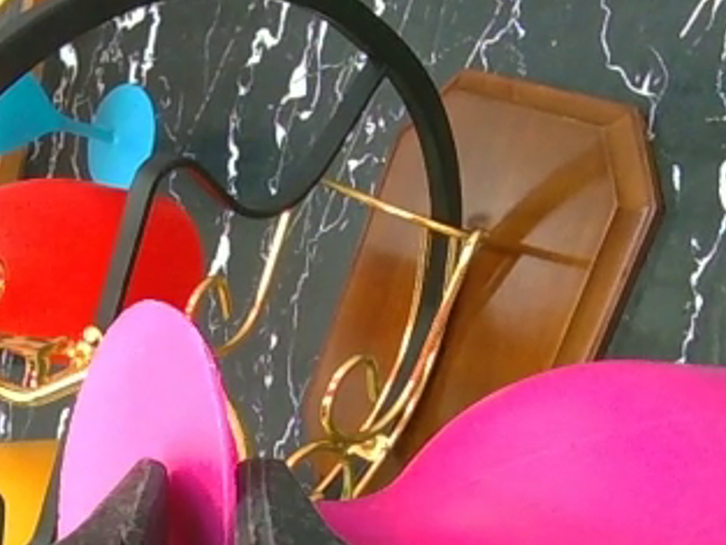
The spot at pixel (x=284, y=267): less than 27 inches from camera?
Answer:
yes
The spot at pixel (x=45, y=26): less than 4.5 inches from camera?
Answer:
no
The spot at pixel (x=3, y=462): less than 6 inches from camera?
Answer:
no
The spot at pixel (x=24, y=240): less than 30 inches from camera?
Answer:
yes
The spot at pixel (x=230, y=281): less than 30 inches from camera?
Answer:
yes
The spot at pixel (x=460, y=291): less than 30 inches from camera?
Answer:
yes
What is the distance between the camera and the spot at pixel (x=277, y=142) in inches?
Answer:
20.7
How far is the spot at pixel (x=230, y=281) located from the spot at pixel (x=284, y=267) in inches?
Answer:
1.7
